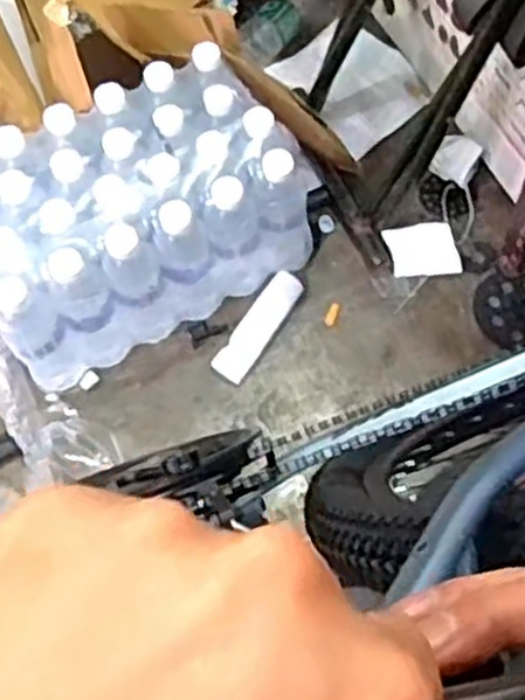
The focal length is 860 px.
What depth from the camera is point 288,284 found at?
108.3 cm

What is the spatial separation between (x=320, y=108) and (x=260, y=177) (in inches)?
12.73

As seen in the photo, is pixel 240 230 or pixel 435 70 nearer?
pixel 240 230

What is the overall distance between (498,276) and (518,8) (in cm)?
36.7

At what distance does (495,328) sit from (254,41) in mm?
551

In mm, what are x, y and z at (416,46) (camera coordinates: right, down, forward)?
(222, -438, 1199)

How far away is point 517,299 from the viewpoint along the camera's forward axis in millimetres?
1082

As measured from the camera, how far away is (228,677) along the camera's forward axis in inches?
5.54

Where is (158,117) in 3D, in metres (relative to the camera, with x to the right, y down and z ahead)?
(-0.118, -0.265, 0.959)

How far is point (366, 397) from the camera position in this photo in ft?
3.432

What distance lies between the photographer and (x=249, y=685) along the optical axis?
0.141 m

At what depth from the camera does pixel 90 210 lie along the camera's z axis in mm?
936

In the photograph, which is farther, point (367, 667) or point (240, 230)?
point (240, 230)

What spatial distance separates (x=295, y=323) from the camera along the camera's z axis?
1.104 metres

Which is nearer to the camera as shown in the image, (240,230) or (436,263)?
(240,230)

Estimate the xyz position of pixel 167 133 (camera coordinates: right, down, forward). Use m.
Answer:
(-0.107, -0.245, 0.956)

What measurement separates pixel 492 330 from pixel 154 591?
38.06 inches

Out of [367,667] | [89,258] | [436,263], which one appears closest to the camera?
[367,667]

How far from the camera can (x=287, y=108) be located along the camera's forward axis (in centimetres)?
103.7

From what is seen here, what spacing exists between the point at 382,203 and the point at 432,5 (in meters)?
0.272

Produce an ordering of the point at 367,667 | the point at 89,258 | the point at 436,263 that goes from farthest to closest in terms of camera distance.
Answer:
1. the point at 436,263
2. the point at 89,258
3. the point at 367,667

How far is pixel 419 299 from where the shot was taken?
109.4 centimetres

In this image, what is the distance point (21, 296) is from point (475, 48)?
21.27 inches
